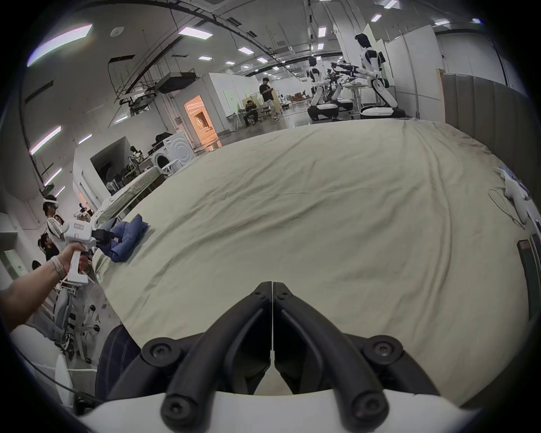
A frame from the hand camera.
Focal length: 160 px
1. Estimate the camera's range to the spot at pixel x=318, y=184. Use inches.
13 inches
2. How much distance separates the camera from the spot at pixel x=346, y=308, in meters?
0.14 meters
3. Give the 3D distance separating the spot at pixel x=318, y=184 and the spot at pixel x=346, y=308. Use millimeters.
250 millimeters
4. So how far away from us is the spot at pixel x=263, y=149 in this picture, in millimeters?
662 millimeters
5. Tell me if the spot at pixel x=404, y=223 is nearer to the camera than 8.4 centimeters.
No
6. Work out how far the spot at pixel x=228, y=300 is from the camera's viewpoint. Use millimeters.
185 millimeters
